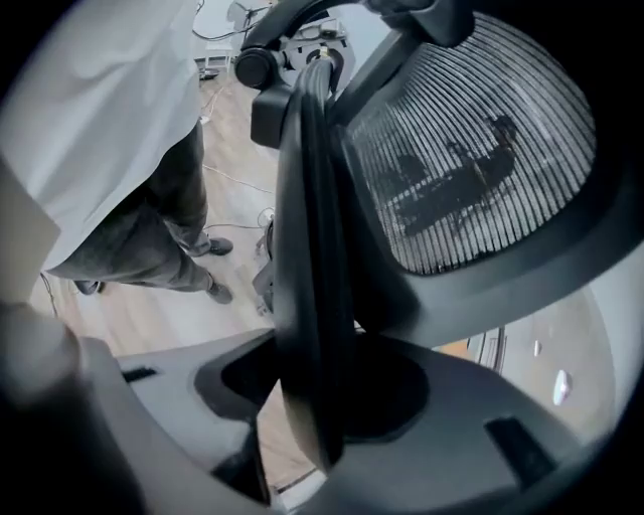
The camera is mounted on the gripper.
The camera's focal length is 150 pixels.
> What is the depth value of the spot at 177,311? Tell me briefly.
Its depth is about 0.728 m.
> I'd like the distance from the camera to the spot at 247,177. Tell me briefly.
That's 1.158 m.
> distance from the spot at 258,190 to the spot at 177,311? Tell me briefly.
I'd say 1.077 m.
